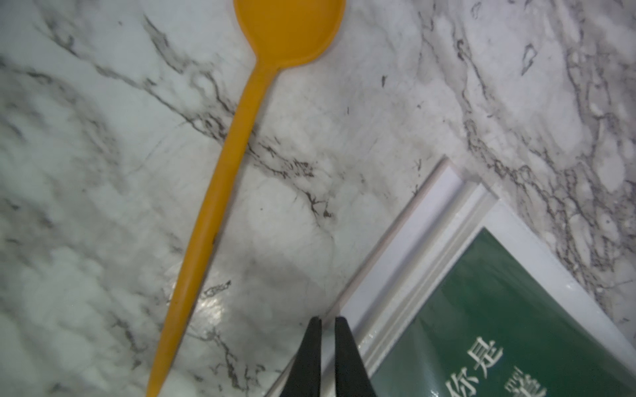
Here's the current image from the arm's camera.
Prompt: In terms of distance to the camera, which is greater: pixel [211, 264] or pixel [516, 205]?
Response: pixel [516, 205]

Prompt: what depth is the orange spoon at [223, 171] at
Give it in centimetres.
Response: roughly 8.0 centimetres

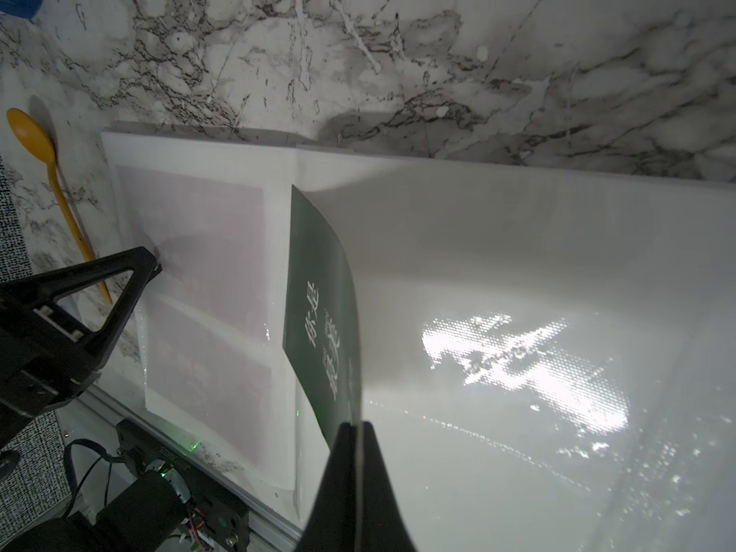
Prompt: In terms of distance to the camera, which is greater: pixel [0, 497] or pixel [596, 282]?
Response: pixel [0, 497]

Prompt: what depth is pixel [180, 414] at
Give it in centimetres.
Response: roughly 28.7 centimetres

